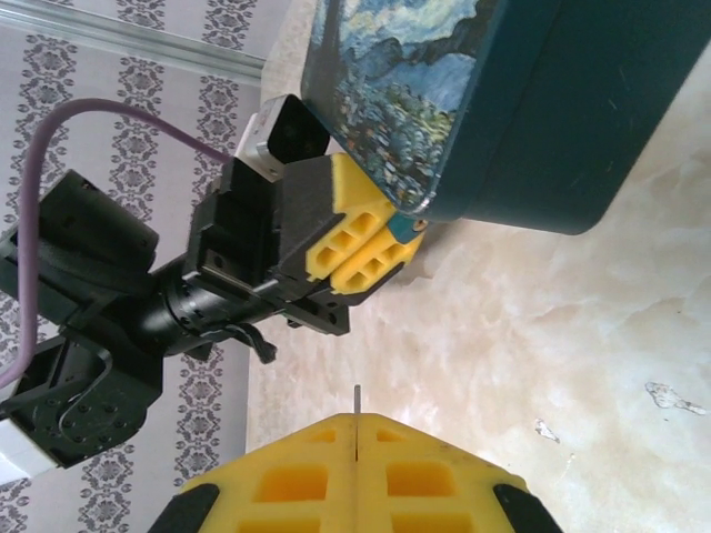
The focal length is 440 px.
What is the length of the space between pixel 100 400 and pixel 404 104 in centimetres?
23.4

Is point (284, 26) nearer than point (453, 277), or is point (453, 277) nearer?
point (453, 277)

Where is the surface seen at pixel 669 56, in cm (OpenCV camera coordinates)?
(9.3, -6.4, 12.8)

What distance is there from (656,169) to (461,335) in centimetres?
11.7

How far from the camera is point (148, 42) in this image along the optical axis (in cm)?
76.2

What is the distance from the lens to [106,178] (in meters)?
0.730

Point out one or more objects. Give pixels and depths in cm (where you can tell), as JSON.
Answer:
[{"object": "table", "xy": [578, 333], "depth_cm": 16.4}, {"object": "key", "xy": [356, 399]}]

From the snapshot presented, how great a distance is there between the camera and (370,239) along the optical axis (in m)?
0.204

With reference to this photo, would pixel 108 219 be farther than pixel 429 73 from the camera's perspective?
Yes

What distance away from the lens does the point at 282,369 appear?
0.535 metres

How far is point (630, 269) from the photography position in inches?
5.78

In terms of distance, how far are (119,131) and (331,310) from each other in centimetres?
69.3

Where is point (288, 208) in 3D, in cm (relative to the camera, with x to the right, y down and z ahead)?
(-3.2, -3.0, 20.7)

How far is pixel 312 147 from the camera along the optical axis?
271 mm

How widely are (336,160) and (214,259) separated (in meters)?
0.072

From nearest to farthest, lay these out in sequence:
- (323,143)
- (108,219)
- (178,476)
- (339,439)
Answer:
(339,439)
(108,219)
(323,143)
(178,476)

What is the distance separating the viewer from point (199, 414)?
0.741m

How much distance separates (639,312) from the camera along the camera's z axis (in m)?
0.143
